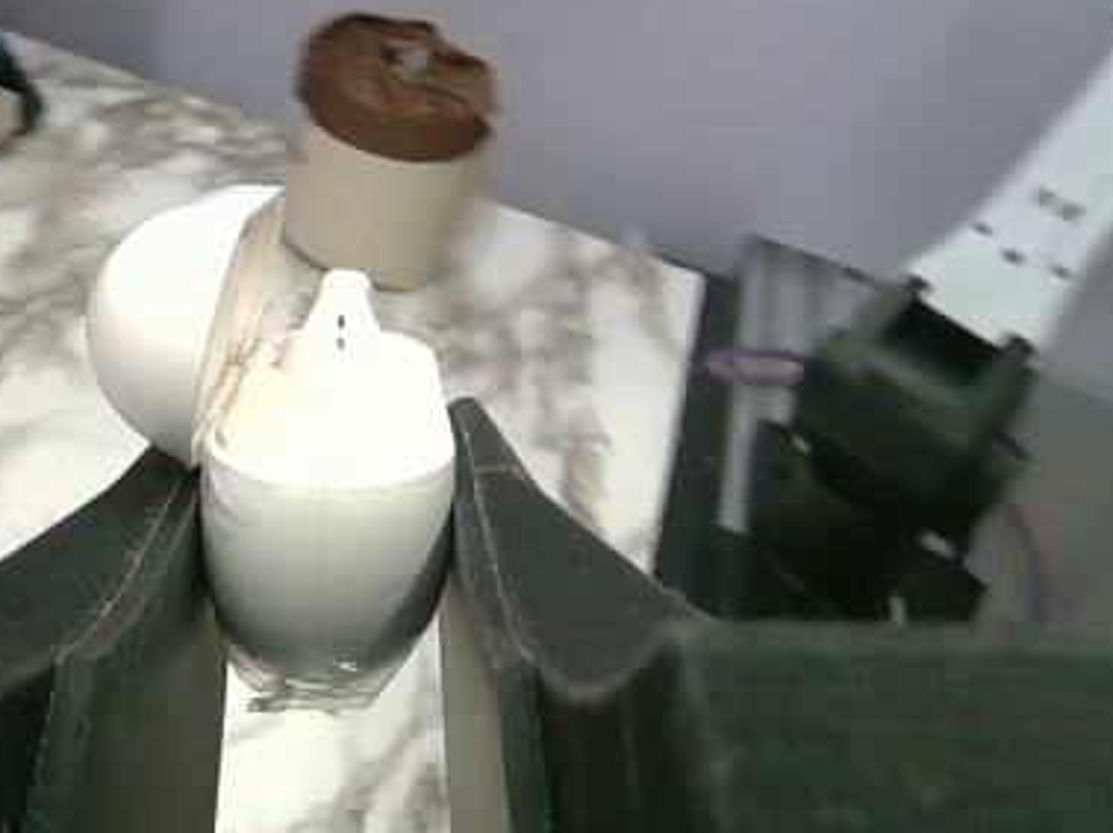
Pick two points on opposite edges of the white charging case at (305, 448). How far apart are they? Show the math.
True span: about 4.6 cm
Endpoints: (187, 208), (405, 652)
Span in pixels = sqrt((405 - 187)^2 + (652 - 208)^2) = 495 px
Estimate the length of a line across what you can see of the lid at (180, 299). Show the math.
True span: about 2.5 cm
Endpoints: (121, 416), (239, 185)
Span in pixels = sqrt((239 - 121)^2 + (416 - 185)^2) = 259 px
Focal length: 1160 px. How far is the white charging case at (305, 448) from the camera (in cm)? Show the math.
Depth = focal length * true span / span in pixels = 1160 * 4.6 / 495 = 10.8 cm
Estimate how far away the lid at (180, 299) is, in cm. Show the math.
Depth = focal length * true span / span in pixels = 1160 * 2.5 / 259 = 11.2 cm
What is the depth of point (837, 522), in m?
0.485
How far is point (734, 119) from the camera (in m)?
0.757
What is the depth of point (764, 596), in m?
0.517
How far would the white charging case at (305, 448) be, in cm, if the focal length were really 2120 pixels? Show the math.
Depth = focal length * true span / span in pixels = 2120 * 4.6 / 495 = 19.7 cm
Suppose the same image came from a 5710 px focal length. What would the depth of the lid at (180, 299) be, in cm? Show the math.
Depth = focal length * true span / span in pixels = 5710 * 2.5 / 259 = 55.1 cm
